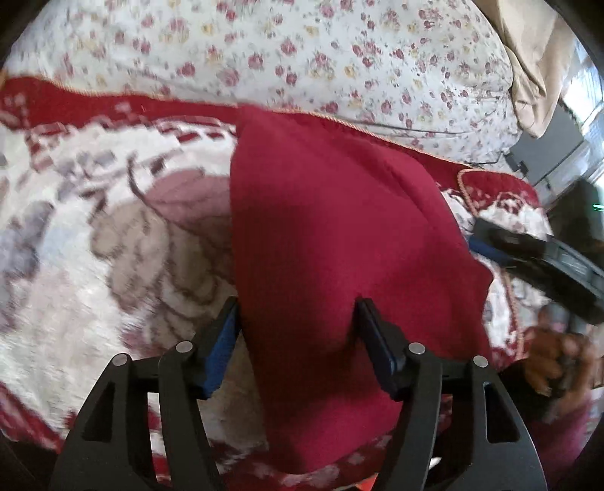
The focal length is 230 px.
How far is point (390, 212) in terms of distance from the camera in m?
0.15

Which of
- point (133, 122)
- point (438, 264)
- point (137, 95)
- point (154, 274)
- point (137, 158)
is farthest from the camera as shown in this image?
point (137, 95)

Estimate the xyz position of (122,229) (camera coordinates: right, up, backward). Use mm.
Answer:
(-127, 13, -132)

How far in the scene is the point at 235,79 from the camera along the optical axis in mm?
286

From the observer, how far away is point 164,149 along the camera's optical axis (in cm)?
18.9

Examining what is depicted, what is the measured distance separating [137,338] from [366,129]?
0.46 meters

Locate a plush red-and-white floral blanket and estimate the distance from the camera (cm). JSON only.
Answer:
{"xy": [113, 234], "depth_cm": 12.7}

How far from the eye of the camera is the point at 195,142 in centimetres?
21.3

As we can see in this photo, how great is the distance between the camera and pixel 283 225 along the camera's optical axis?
11.9cm

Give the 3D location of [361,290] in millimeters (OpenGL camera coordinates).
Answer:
(33, -22, -119)

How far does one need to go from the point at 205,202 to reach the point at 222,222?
23 mm

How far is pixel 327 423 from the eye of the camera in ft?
0.30

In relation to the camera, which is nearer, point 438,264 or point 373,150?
point 438,264

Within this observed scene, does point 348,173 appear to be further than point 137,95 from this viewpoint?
No

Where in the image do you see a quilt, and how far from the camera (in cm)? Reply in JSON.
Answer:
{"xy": [302, 49], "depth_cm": 27.8}

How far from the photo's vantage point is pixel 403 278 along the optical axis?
13.7 cm

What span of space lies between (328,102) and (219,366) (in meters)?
0.41

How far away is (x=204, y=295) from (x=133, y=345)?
2.24 inches

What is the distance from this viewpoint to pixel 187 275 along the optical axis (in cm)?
13.4
